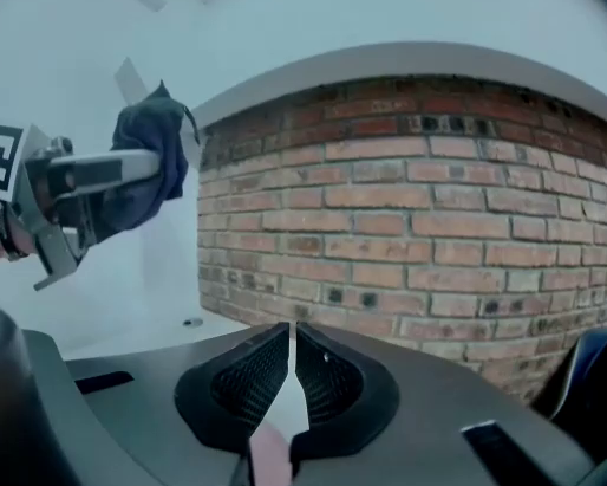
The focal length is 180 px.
Estimate depth: the brick wall at 438,231.
A: 17.3 centimetres B: 32.3 centimetres C: 60.5 centimetres D: 113.1 centimetres
B
does point 311,205 exceed 60 centimetres in distance from the camera
A: Yes B: No
B
What is the Euclidean distance between point 320,130 and the brick wall at 438,231?
A: 35.7 centimetres B: 18.8 centimetres C: 9.9 centimetres
A
how far away is point 294,164 from the camera in this shot
A: 20.6 centimetres B: 43.6 centimetres C: 92.4 centimetres D: 195.9 centimetres
B
What distance is there between point 311,205 and the cloth at 157,143?
A: 19.5 centimetres B: 11.1 centimetres C: 34.2 centimetres D: 6.4 centimetres
C
i need the depth for the cloth at 157,143
A: 35.5 centimetres B: 11.6 centimetres C: 20.3 centimetres D: 62.2 centimetres
B
